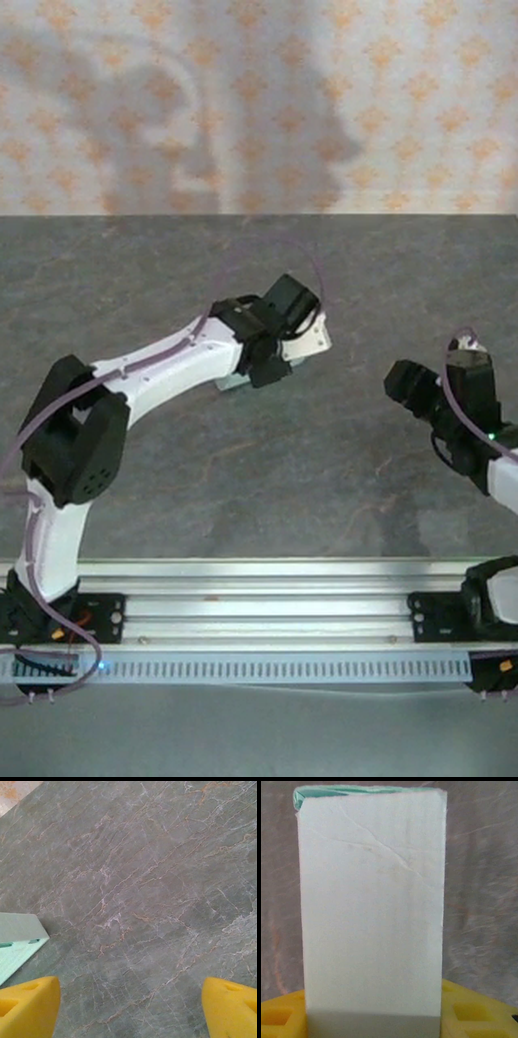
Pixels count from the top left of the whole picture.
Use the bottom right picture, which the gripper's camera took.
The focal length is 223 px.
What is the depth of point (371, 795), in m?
0.059
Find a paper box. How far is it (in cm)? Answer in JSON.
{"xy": [372, 901], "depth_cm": 6.3}
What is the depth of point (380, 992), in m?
0.065
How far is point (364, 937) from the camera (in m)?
0.064
